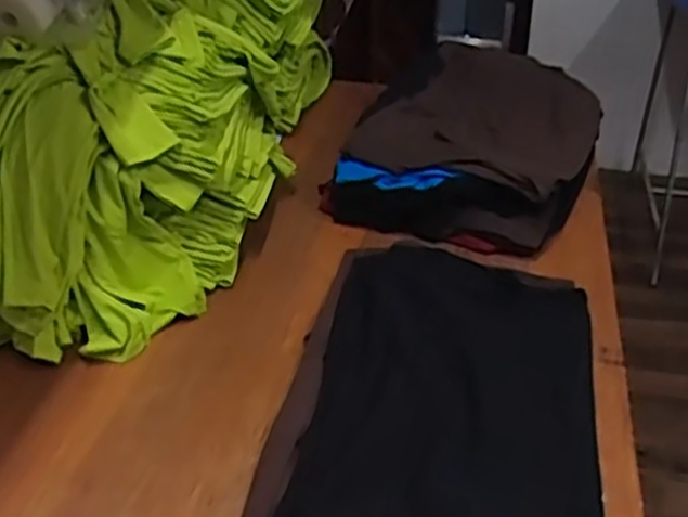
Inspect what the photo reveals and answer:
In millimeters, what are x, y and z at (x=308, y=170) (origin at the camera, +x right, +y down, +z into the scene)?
(-59, -147, 1387)

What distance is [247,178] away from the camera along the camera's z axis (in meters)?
1.241

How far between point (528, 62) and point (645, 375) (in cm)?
102.8

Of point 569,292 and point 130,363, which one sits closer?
point 130,363

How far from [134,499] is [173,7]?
2.106 ft

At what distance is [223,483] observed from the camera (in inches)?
36.44

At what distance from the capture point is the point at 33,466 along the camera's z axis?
3.126 feet

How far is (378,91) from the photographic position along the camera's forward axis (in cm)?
161.3

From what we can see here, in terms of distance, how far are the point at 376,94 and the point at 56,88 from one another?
724 millimetres

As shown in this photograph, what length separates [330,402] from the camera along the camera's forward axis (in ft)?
3.285

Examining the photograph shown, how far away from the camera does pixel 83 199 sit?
1.024 metres

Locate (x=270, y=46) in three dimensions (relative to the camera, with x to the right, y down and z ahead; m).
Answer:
(-0.126, -0.364, 1.420)

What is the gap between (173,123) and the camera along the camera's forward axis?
1.072m

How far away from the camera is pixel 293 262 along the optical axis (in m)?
1.265

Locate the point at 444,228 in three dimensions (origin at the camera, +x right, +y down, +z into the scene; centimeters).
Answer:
(15.8, -4.8, 128.8)

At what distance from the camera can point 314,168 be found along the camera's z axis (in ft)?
4.540

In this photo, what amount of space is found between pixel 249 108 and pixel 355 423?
0.538m

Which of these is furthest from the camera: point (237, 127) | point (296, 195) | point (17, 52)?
point (296, 195)

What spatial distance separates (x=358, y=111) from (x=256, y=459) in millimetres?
807

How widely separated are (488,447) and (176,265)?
1.592 ft

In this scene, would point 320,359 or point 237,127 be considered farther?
point 237,127

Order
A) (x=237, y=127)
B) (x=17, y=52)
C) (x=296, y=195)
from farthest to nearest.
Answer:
(x=296, y=195), (x=237, y=127), (x=17, y=52)

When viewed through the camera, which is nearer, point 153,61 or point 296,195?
point 153,61
